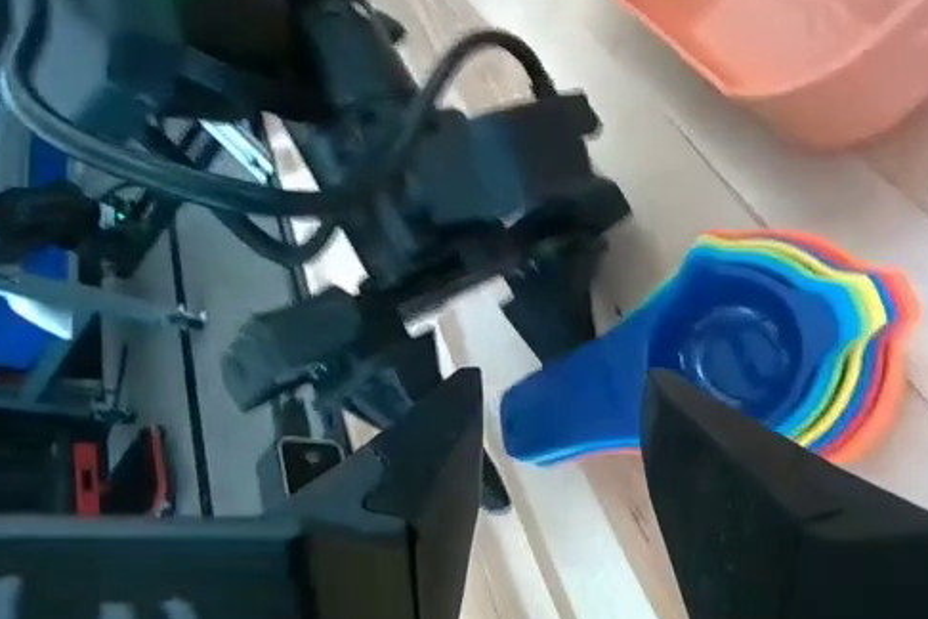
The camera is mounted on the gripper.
Should you shift left or right to be lined up with the basket at (841, 20)?
Answer:
right
how much further does the gripper need to advance to be level with the basket at (841, 20)
Answer:
about 199 millimetres
